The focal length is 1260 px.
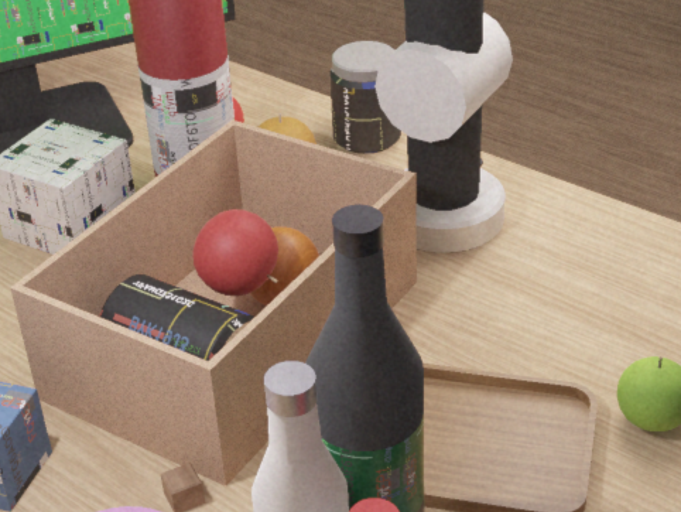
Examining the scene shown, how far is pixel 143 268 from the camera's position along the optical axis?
113.5 cm

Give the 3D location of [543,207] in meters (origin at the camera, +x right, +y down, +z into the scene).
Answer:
(0.203, -0.049, 1.273)

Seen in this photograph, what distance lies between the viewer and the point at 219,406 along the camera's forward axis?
936 mm

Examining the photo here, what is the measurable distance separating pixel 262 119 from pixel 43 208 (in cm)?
32.3

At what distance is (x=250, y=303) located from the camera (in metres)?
1.161

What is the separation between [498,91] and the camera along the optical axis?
2.791 metres

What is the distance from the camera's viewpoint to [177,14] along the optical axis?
115.7cm

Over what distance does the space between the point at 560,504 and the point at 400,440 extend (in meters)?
0.207

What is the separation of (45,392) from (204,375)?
0.206m

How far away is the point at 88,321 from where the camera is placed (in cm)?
96.4

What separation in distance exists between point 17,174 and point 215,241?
0.265 metres

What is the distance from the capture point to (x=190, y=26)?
1.167 m

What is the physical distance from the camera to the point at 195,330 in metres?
1.010

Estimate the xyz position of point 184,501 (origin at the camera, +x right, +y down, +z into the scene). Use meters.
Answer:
(-0.118, 0.186, 0.953)

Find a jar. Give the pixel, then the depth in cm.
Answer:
[359, 99], 132.5 cm

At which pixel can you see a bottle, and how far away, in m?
(370, 379), 0.770 m
